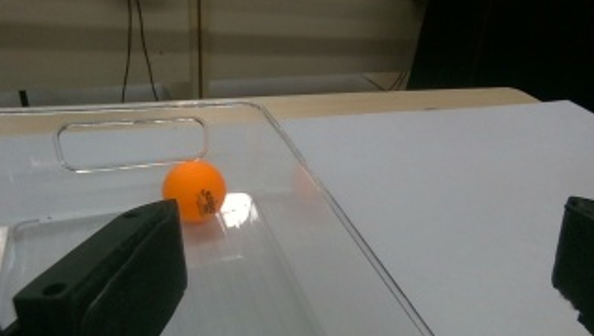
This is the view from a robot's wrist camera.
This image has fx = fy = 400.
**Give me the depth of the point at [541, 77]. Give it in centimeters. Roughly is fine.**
113 cm.

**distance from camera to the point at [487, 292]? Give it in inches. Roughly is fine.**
10 in.

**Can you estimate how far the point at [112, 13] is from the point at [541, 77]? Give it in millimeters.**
1303 mm.

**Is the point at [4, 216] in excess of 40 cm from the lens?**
No.

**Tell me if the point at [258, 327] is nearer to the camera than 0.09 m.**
No.

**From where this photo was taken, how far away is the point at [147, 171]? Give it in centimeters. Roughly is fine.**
32 cm.

